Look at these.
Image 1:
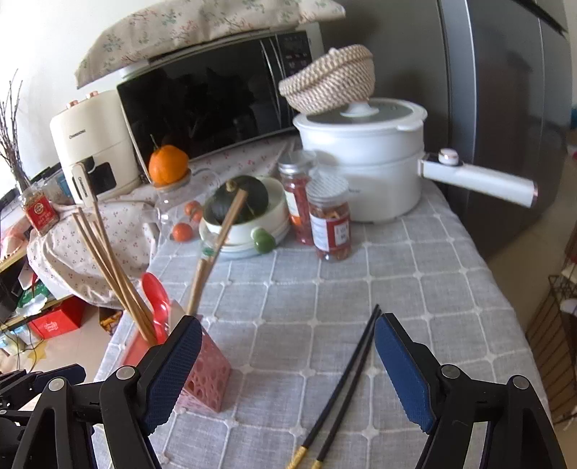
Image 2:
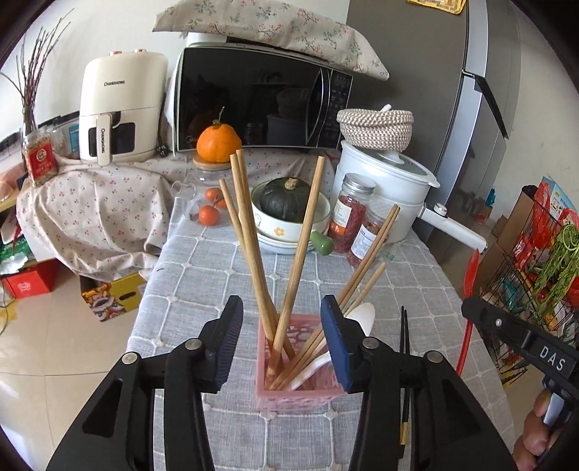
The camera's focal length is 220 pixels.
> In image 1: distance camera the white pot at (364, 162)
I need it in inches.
14.7
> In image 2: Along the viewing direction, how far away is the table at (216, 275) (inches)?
13.3
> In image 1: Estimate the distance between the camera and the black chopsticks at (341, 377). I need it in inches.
10.1
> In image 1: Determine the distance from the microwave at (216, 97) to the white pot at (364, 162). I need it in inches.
14.8
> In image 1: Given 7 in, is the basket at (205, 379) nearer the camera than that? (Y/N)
N
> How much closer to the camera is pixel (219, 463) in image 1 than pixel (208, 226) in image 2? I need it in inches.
9.1
